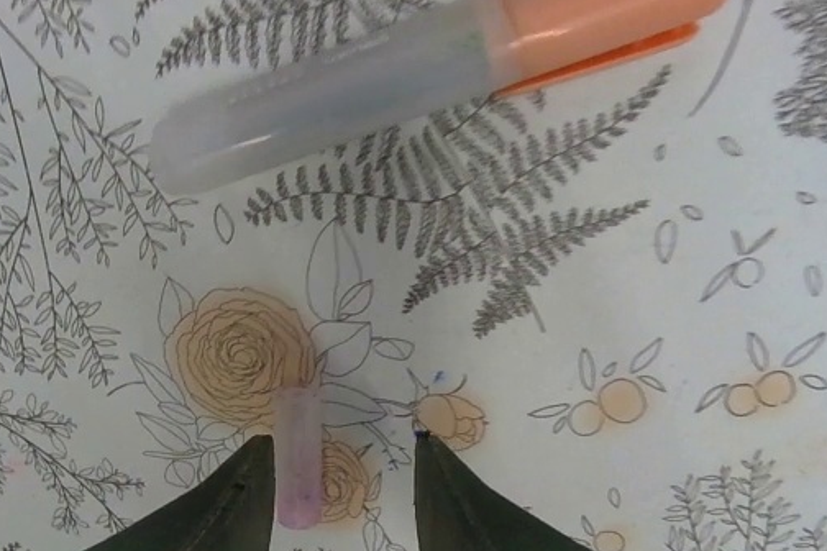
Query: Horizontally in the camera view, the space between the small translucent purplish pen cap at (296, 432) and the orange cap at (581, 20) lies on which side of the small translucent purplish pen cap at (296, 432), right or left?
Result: Right.
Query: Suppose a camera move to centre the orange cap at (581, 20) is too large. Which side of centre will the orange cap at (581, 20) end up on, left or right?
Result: Left.
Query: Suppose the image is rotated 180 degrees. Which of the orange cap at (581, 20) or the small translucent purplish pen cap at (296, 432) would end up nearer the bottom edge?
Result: The orange cap.
